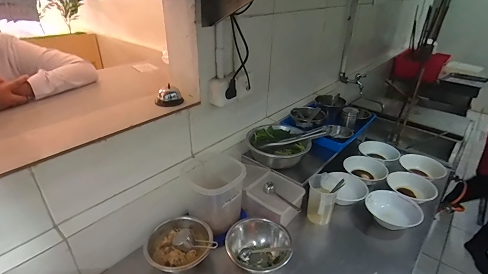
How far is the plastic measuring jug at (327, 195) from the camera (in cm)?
85.1
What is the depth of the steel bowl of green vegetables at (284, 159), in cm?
96.7
